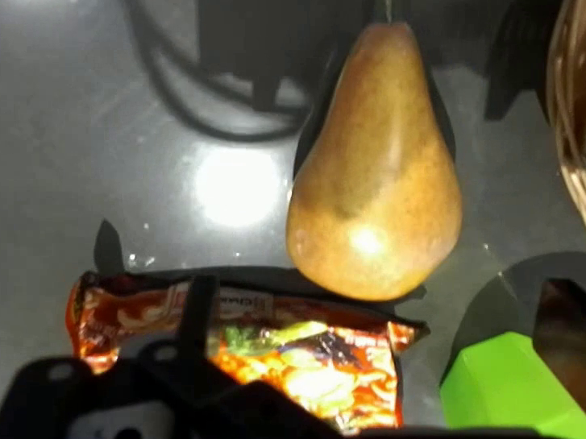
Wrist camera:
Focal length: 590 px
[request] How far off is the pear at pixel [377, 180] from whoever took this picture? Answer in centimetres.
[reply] 21.2 centimetres from the camera.
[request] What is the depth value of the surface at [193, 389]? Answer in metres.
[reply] Estimated at 0.102 metres.
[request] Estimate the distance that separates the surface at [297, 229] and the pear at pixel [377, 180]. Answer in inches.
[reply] My estimate is 1.4 inches.
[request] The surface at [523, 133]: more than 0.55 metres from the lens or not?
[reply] No.
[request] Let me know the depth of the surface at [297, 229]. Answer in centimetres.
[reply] It's roughly 22.7 centimetres from the lens.
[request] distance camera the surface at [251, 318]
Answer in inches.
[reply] Somewhere near 10.3 inches.
